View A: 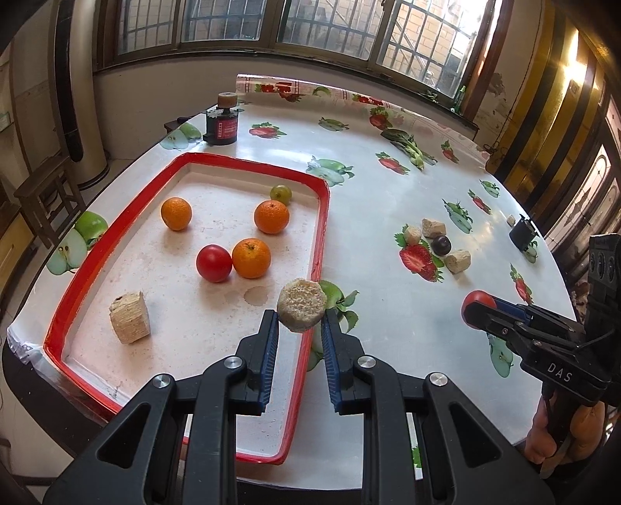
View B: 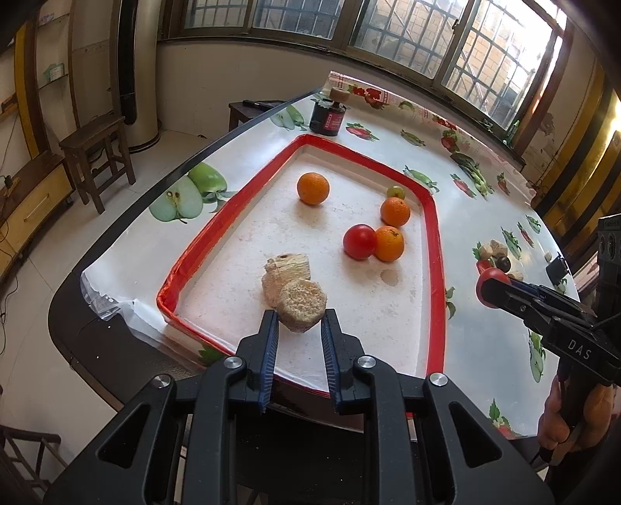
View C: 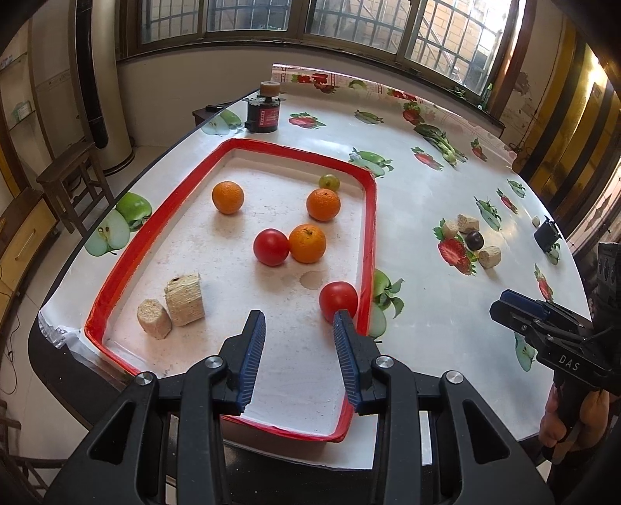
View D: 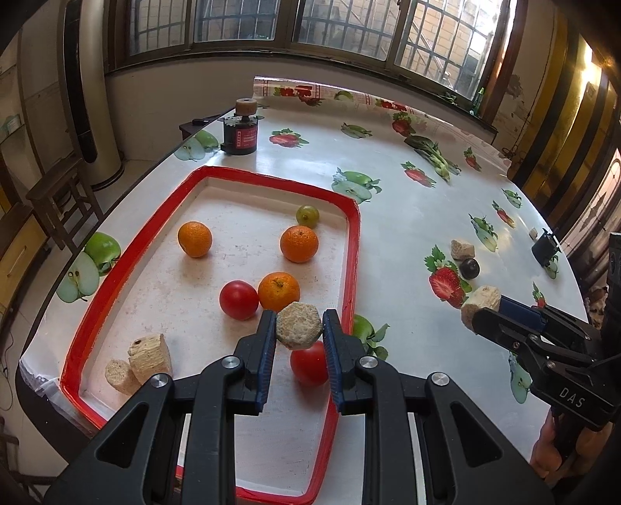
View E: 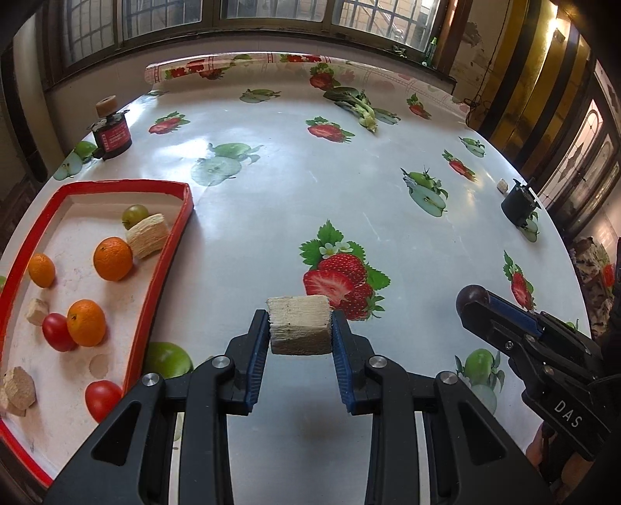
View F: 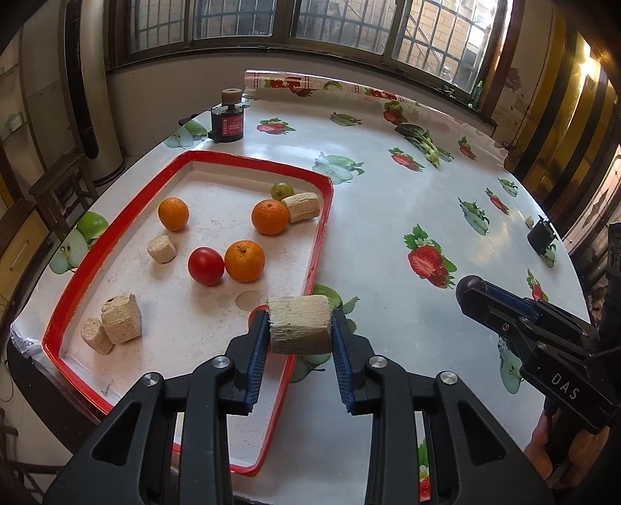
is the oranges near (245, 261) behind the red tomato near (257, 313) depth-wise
yep
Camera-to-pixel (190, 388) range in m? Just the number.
0.063
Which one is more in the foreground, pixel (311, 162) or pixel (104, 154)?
pixel (311, 162)
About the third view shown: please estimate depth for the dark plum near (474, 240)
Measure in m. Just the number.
0.272
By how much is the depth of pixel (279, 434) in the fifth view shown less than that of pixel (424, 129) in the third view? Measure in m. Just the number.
0.397
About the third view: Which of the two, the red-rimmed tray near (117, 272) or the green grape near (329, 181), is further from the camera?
green grape
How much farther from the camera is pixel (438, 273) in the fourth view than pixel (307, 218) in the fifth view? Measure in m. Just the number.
0.037
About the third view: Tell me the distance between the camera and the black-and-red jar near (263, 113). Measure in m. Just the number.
0.351
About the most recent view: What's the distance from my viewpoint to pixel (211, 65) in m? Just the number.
1.063
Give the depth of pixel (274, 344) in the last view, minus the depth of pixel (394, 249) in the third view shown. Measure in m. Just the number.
-0.147
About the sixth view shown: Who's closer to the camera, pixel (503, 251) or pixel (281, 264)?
pixel (281, 264)
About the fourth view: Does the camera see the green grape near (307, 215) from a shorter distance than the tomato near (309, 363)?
nope
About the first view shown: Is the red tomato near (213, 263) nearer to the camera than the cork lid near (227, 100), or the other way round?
red tomato
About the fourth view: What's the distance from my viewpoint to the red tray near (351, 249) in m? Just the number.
0.239
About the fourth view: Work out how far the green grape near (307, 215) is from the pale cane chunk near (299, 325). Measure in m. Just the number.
0.162
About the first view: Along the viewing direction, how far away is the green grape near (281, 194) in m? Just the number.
0.271
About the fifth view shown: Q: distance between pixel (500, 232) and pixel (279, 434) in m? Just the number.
0.387
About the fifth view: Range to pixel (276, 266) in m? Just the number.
0.192
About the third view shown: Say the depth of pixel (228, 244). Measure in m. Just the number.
0.224
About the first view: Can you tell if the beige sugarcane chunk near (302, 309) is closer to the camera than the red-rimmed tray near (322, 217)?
yep
